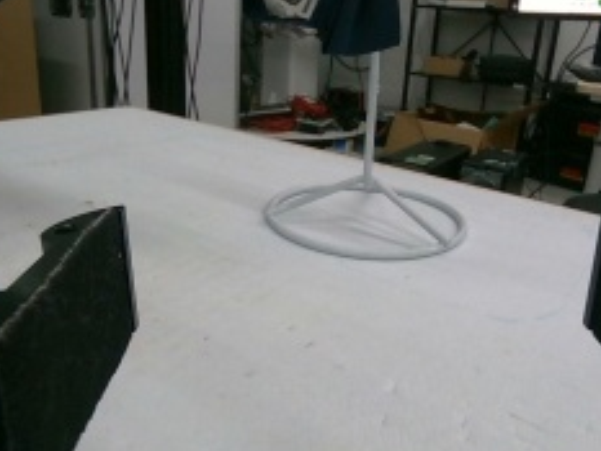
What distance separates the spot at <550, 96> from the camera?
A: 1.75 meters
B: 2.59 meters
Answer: B: 2.59 meters
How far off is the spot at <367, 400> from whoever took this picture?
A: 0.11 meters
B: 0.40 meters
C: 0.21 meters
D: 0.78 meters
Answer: C: 0.21 meters
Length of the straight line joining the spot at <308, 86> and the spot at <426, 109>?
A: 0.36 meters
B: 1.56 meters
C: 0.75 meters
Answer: C: 0.75 meters
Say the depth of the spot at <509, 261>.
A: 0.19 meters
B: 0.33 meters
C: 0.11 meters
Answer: B: 0.33 meters
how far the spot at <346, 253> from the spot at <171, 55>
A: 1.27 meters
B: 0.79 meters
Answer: A: 1.27 meters
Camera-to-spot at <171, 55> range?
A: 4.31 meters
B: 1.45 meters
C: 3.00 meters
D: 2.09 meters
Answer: B: 1.45 meters
